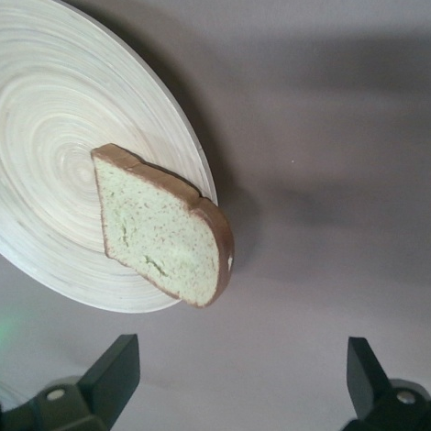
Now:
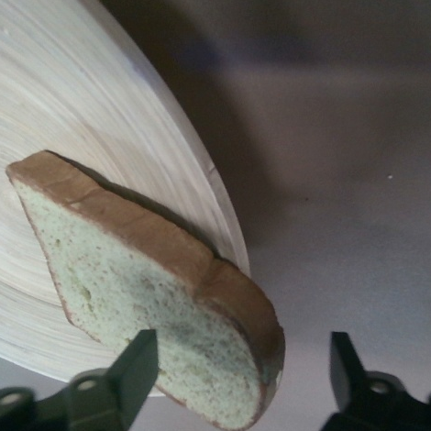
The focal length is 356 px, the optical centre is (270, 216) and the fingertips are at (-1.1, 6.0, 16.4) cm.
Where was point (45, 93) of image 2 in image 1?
[118, 112]
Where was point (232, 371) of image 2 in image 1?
[205, 256]
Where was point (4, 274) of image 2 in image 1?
[62, 228]
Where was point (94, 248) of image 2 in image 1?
[137, 193]
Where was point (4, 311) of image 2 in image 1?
[58, 255]
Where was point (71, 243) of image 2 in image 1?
[122, 193]
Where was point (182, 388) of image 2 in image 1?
[178, 282]
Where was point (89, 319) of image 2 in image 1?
[122, 248]
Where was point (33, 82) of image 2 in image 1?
[113, 106]
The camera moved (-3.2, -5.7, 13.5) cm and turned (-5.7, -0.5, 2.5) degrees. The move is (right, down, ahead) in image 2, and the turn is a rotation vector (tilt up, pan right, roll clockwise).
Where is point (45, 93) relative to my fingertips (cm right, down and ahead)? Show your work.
In image 1: (118, 112)
Lens distortion: small
Corrected for the turn = (118, 112) rotated by (5.7, 0.5, -2.5) degrees = (111, 80)
Disparity in x = 111 - 45 = 66 px
Pixels from centre = 111 - 270 = -159 px
Depth = (focal length * move right - pixels from centre * move ahead) / disparity = (356 * (-3.2) - (-159) * 13.5) / 66 = (-1139.2 - (-2146.5)) / 66 = 1007.3 / 66 = 15.3 cm
Right of the camera: about -9.8 cm
Down from the camera: about -5.4 cm
From the fingertips = (right, down, depth) - fingertips = (-9.8, -5.4, 15.3) - (-1.1, 6.0, 16.4) = (-8.7, -11.4, -1.1) cm
Between the fingers? no
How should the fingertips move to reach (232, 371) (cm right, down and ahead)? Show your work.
In image 1: (205, 256)
Lens distortion: small
Corrected for the turn = (205, 256) rotated by (5.7, 0.5, -2.5) degrees = (210, 223)
Disparity in y = 223 - 371 = -148 px
Pixels from centre = 223 - 216 = 7 px
Depth = (focal length * move down - pixels from centre * move ahead) / disparity = (356 * (-5.7) - 7 * 13.5) / (-148) = (-2029.2 - 94.5) / (-148) = -2123.7 / (-148) = 14.3 cm
Right of the camera = (x - centre x) * depth / focal length = (232 - 270) * 14.3 / 356 = -1.5 cm
Down from the camera = (y - centre y) * depth / focal length = (371 - 216) * 14.3 / 356 = 6.2 cm
From the fingertips = (right, down, depth) - fingertips = (-1.5, 6.2, 14.3) - (-1.1, 6.0, 16.4) = (-0.4, 0.2, -2.1) cm
Between the fingers? yes
